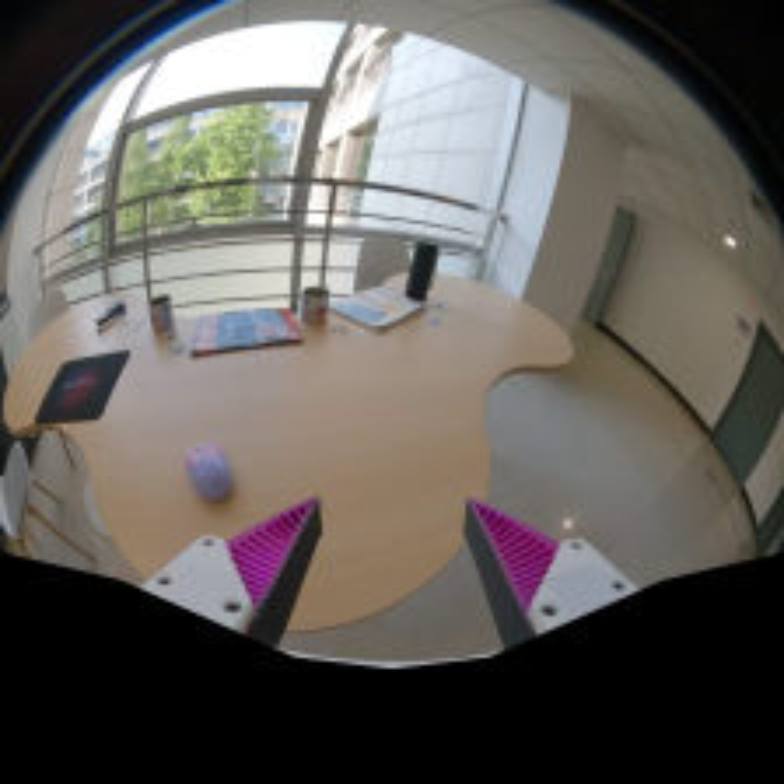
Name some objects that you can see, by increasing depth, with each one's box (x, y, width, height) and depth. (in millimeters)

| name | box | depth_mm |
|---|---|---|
| purple computer mouse | [186, 441, 45, 59] | 345 |
| metal mug | [150, 294, 25, 38] | 587 |
| colorful magazine | [189, 308, 112, 49] | 678 |
| metal mug | [301, 287, 28, 35] | 751 |
| open book | [329, 287, 95, 42] | 922 |
| black cylindrical speaker | [406, 242, 32, 59] | 969 |
| white chair | [354, 234, 56, 60] | 1663 |

